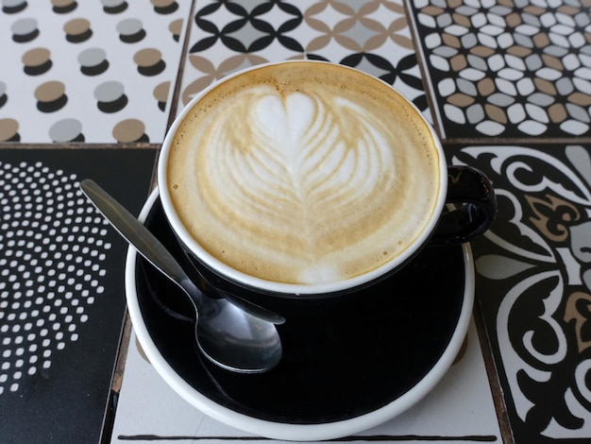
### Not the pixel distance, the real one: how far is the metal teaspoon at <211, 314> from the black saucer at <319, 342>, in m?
0.046m

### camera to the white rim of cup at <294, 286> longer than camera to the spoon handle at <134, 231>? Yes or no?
No

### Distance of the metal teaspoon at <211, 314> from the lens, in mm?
Close to 336mm.

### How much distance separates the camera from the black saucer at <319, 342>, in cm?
About 33.3cm from the camera.

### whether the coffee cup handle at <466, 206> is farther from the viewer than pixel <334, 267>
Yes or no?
Yes

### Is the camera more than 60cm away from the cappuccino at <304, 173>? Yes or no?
No

